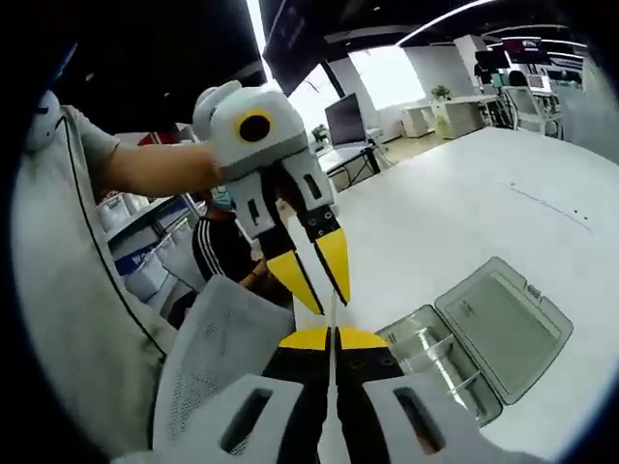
the point at (276,218)/the point at (151,223) closer to camera: the point at (276,218)
the point at (364,219) depth from viewpoint: 21.1 inches
the point at (201,311) z distance from camera: 9.7 inches
camera depth of the point at (157,276): 42.7 inches
the point at (378,78) depth value: 135.9 inches
depth reading for the point at (346,266): 5.1 inches
true distance the point at (346,266) to the point at (364,219): 16.5 inches
